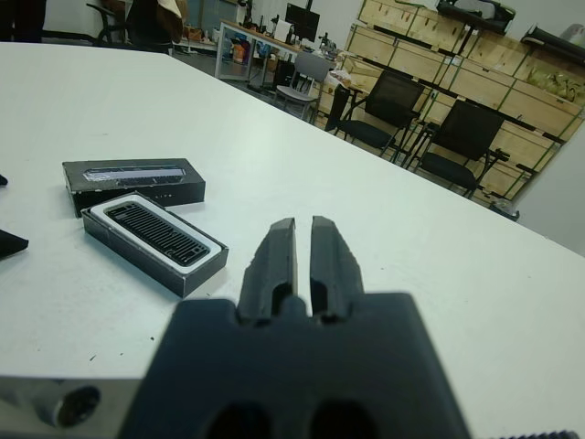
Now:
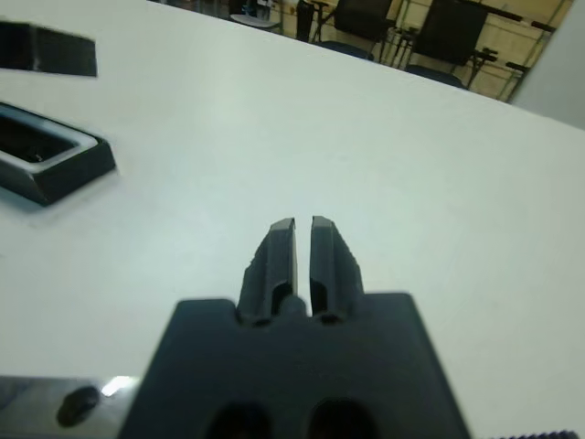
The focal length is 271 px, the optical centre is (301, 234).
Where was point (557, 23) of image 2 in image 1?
[567, 137]
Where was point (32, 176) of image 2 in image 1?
[182, 276]
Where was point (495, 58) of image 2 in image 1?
[507, 159]
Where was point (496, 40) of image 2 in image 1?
[509, 144]
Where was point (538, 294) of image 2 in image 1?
[537, 424]
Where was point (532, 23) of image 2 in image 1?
[544, 134]
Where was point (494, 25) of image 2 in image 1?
[508, 130]
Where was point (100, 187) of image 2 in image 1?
[213, 280]
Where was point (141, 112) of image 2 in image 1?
[234, 208]
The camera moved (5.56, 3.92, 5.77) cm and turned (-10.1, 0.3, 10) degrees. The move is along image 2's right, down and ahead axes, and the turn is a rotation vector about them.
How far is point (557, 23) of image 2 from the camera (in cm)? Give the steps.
Match in image 1: (567, 137)
Lens distortion: too large to triangulate
Depth ≈ 172.1 cm
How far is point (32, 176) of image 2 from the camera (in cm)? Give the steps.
Match in image 1: (182, 276)
Lens distortion: too large to triangulate
Depth ≈ 13.3 cm
